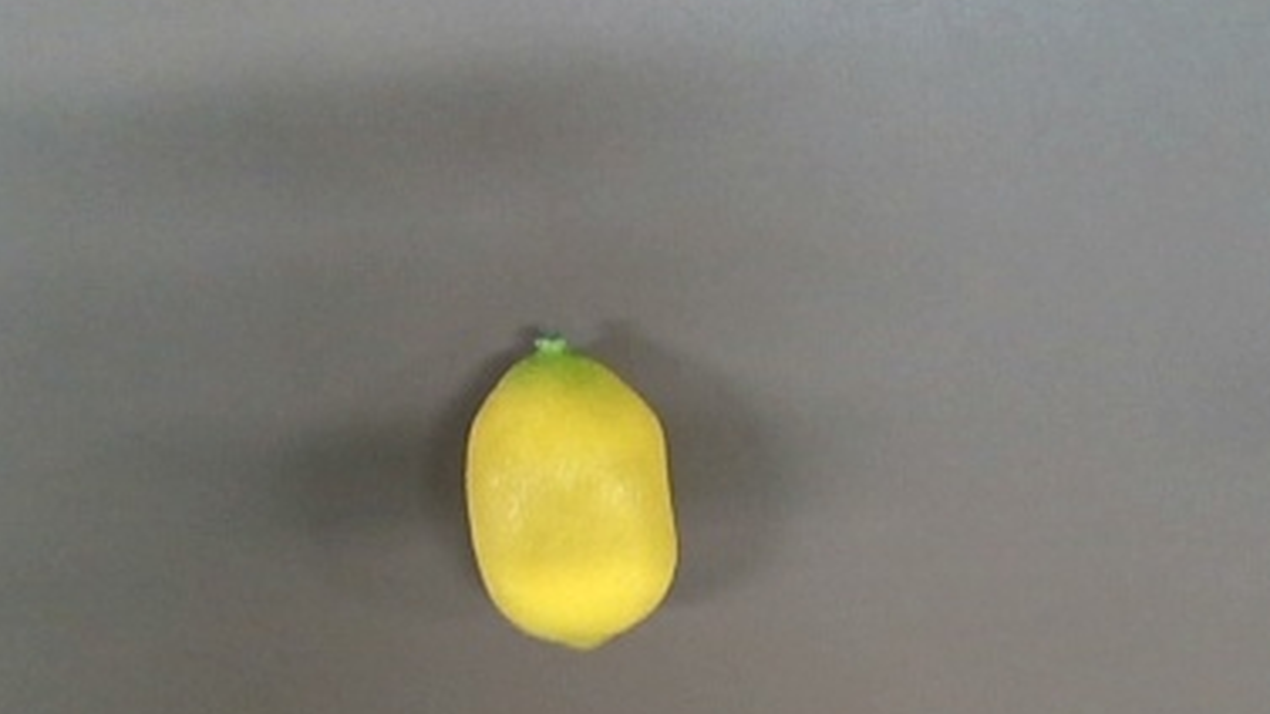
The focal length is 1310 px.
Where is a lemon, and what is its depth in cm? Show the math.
Pixel: (564, 452)
Edges: (550, 337), (586, 648)
Size in the image = sqrt((586 - 550)**2 + (648 - 337)**2) = 313 px
Real size ~ 9.3 cm
Distance = focal length * real size / size in the image = 1310 * 9.3 / 313 = 38.9 cm
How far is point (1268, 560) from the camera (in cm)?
42.2
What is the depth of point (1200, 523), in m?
0.418
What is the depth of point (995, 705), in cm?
44.2
